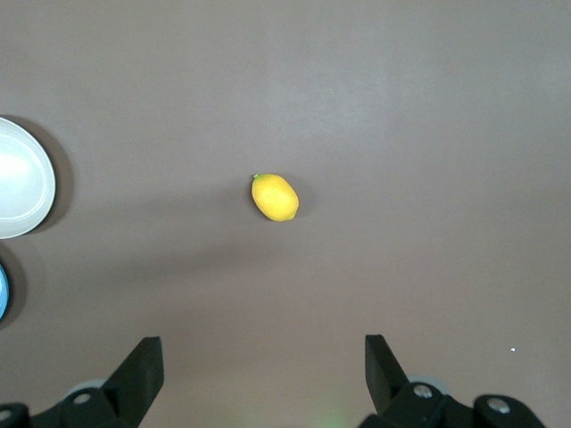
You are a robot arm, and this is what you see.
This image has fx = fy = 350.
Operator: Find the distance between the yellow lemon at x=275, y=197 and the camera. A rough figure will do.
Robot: Roughly 0.55 m
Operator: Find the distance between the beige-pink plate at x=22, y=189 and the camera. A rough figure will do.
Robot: Roughly 0.58 m
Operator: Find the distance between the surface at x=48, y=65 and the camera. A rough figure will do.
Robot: Roughly 0.55 m
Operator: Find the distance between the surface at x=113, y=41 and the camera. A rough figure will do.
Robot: Roughly 0.55 m
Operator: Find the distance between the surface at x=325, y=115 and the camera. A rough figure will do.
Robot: Roughly 0.58 m
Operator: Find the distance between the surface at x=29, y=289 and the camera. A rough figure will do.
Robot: Roughly 0.62 m
